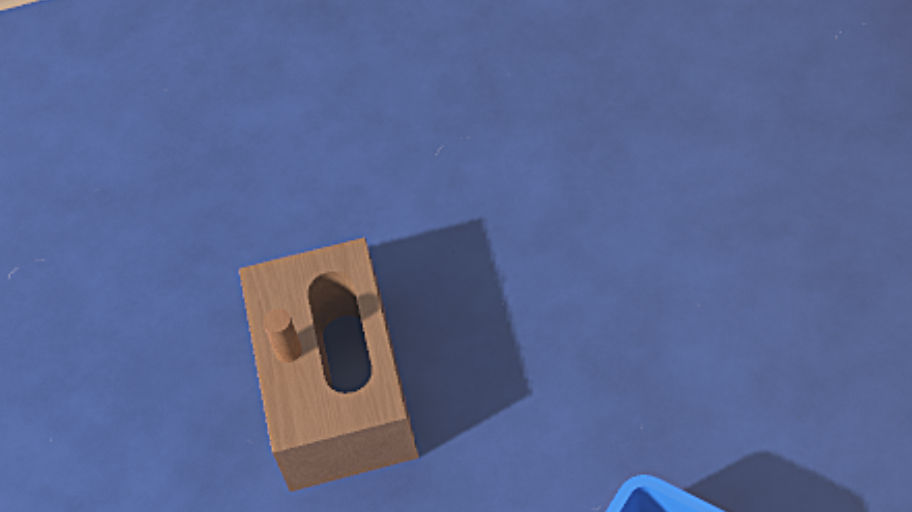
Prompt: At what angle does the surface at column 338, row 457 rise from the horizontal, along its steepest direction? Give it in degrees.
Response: 90 deg

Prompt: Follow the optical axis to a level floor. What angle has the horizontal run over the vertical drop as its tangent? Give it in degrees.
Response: 34 deg

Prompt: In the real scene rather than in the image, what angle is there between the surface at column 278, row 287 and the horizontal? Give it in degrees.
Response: 0 deg

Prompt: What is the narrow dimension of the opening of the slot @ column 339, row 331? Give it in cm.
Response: 3 cm

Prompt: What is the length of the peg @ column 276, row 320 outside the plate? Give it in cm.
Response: 4 cm

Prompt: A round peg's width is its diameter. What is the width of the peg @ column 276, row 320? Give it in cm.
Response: 2 cm

